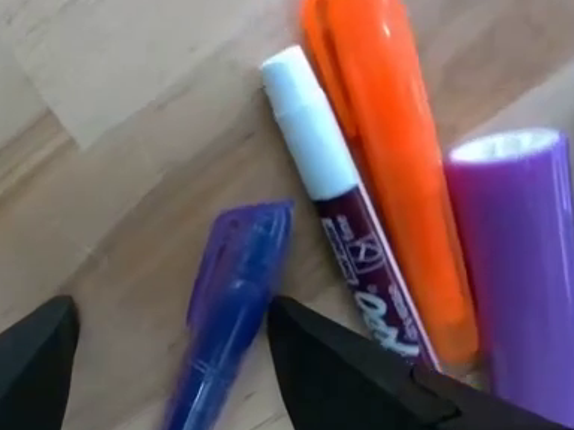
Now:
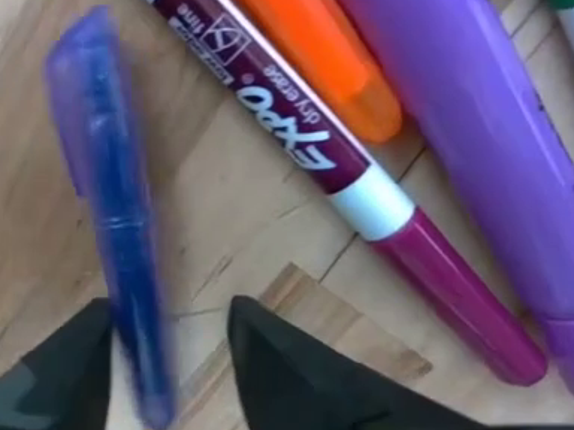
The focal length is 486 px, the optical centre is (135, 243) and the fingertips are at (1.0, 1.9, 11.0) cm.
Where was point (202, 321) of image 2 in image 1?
out of view
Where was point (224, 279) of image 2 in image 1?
[276, 428]
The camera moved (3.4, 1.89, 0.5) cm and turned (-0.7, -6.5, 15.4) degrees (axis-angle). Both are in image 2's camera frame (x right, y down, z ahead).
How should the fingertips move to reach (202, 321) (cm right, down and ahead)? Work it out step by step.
Match in image 1: out of view, so can't triangulate
Estimated depth: about 9.8 cm
Right of the camera = (x - centre x) * depth / focal length = (202 - 135) * 9.8 / 486 = 1.4 cm
Down from the camera = (y - centre y) * depth / focal length = (321 - 243) * 9.8 / 486 = 1.6 cm
From the fingertips = (right, down, depth) - fingertips = (1.4, 1.6, 9.8) - (1.0, 1.9, 11.0) = (0.4, -0.3, -1.2) cm
Is that point where the fingertips would close? yes
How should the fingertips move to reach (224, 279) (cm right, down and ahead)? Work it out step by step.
Match in image 1: (276, 428)
Lens distortion: small
Corrected for the turn = (276, 428) rotated by (0.7, 6.5, -15.4) degrees = (383, 376)
Disparity in x = 383 - 224 = 159 px
Pixels from centre = 383 - 135 = 248 px
Depth = (focal length * move right - pixels from centre * move ahead) / disparity = (486 * 3.4 - 248 * 0.5) / 159 = (1652.4 - 124) / 159 = 1528.4 / 159 = 9.6 cm
Right of the camera = (x - centre x) * depth / focal length = (224 - 135) * 9.6 / 486 = 1.8 cm
Down from the camera = (y - centre y) * depth / focal length = (279 - 243) * 9.6 / 486 = 0.7 cm
From the fingertips = (right, down, depth) - fingertips = (1.8, 0.7, 9.6) - (1.0, 1.9, 11.0) = (0.8, -1.2, -1.4) cm
Is that point where the fingertips would close? maybe
